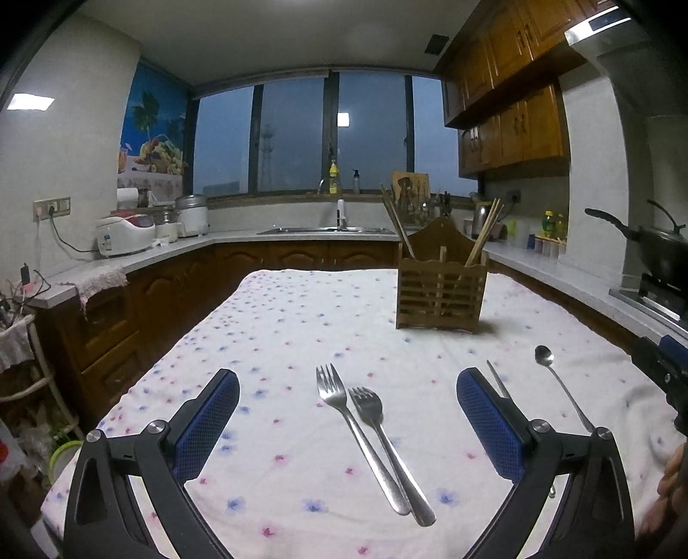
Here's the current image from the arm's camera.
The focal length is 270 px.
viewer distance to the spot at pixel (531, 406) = 0.227 metres.
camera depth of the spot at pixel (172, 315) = 1.060 metres.
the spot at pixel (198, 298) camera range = 1.294 metres.
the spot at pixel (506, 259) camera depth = 0.874 metres.
